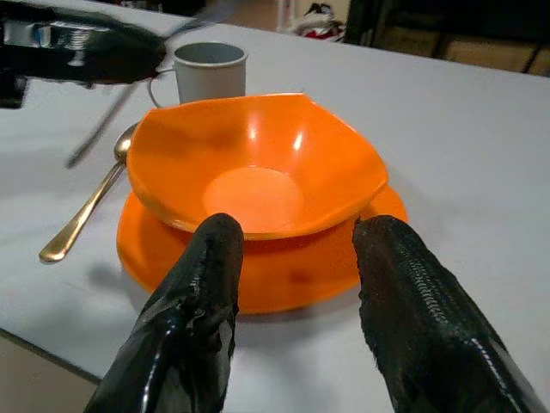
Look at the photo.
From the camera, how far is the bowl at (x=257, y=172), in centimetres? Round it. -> 33 cm
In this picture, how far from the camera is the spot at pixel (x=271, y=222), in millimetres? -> 285 mm
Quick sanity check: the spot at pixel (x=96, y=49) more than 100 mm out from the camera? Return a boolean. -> True
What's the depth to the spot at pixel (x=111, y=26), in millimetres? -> 151 mm
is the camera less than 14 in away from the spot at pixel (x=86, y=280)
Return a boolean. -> True
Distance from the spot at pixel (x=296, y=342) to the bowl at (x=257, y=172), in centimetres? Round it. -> 16 cm
